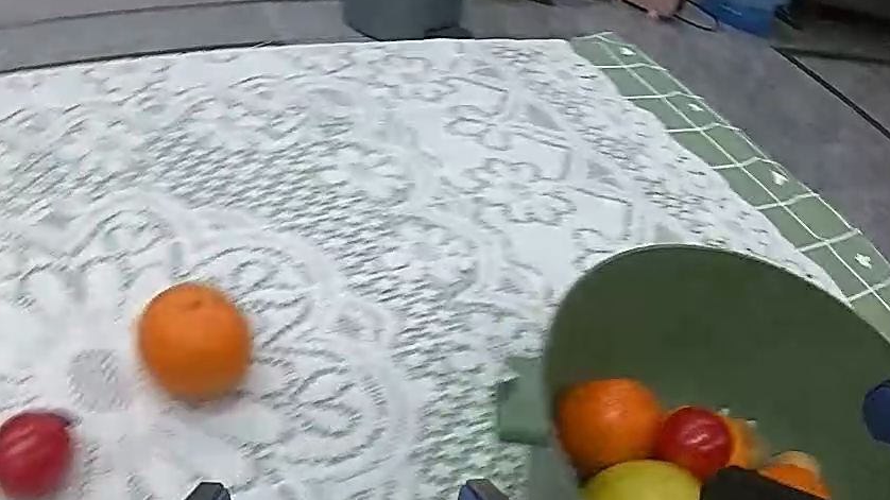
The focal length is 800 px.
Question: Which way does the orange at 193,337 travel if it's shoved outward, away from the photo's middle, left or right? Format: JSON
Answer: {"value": "left"}

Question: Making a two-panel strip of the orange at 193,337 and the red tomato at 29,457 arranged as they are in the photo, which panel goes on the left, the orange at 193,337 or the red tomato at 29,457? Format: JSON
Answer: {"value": "the red tomato"}

